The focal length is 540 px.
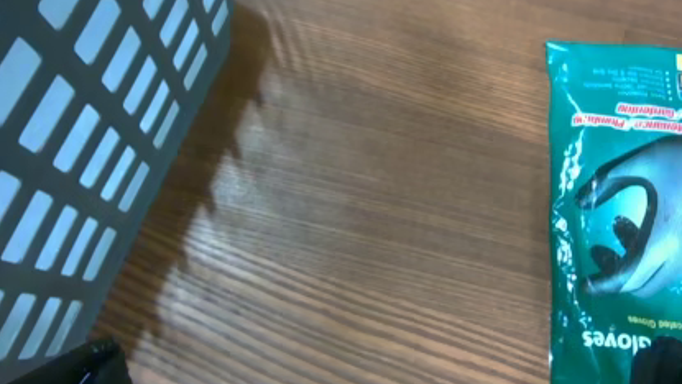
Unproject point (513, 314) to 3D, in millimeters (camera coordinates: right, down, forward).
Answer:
(97, 69, 294)

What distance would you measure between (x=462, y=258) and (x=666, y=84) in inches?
6.50

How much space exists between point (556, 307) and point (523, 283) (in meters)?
0.022

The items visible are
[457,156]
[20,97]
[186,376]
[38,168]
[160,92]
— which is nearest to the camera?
[20,97]

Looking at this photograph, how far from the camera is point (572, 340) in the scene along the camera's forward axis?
0.275 m

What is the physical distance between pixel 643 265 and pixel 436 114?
14.9cm

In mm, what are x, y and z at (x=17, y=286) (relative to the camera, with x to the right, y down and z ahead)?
(-120, 35, 210)

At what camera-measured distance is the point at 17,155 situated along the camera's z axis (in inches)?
7.17

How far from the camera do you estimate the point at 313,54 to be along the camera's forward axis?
1.158 feet

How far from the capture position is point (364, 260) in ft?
1.015

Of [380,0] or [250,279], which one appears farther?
[380,0]

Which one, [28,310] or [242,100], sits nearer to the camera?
[28,310]

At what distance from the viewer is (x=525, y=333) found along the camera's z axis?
0.951 ft

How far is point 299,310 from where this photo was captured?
0.998 feet

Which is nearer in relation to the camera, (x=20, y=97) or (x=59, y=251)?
(x=20, y=97)

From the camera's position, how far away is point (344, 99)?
0.342 m

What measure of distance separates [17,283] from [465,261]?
0.703 feet

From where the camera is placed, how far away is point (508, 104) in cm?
33.2

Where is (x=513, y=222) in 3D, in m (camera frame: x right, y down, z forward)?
(0.102, 0.018, 0.309)

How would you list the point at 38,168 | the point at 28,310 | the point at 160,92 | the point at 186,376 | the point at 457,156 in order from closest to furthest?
the point at 38,168 < the point at 28,310 < the point at 160,92 < the point at 186,376 < the point at 457,156

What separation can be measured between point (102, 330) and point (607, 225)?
0.287 m

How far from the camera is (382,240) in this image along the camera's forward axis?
0.312 m

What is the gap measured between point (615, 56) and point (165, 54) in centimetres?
26.2
